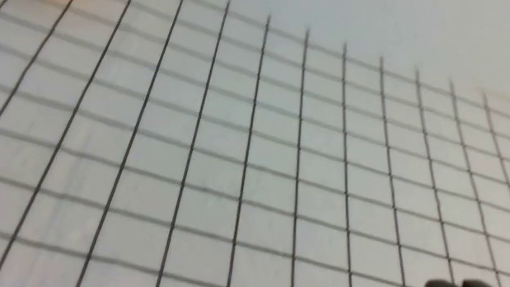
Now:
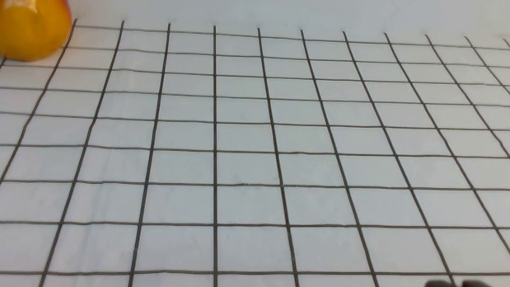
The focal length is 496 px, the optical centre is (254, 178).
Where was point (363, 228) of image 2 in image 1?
[296, 262]
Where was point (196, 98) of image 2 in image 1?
[189, 82]
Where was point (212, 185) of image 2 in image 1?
[180, 183]
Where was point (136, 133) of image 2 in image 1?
[125, 107]
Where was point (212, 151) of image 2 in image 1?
[189, 146]
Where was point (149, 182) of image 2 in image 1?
[125, 166]
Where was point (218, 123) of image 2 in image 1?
[202, 117]
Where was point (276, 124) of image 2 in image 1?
[253, 133]
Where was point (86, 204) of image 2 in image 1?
[63, 175]
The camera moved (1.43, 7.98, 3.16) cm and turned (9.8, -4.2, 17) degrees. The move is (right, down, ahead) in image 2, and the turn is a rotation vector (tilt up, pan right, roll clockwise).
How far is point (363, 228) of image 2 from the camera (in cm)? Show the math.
Same point in image 1: (296, 262)
Lens distortion: small
With the camera's turn undone = (296, 262) rotated by (-9.8, 4.2, -17) degrees = (372, 330)
Shift in y = 330 - 228 = 102 px
Pixels from centre = 330 - 178 = 152 px
Depth = (focal length * move down - pixels from centre * move ahead) / shift = (496 * 7.98 - 152 * 3.16) / 102 = (3958.08 - 480.32) / 102 = 3477.76 / 102 = 34.1 cm
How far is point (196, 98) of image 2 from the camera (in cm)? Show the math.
Same point in image 1: (189, 82)
Lens distortion: small
With the camera's turn undone = (189, 82) rotated by (-9.8, 4.2, -17) degrees = (214, 184)
Shift in y = 184 - 98 = 86 px
Pixels from centre = 184 - 178 = 6 px
Depth = (focal length * move down - pixels from centre * move ahead) / shift = (496 * 7.98 - 6 * 3.16) / 86 = (3958.08 - 18.96) / 86 = 3939.12 / 86 = 45.8 cm
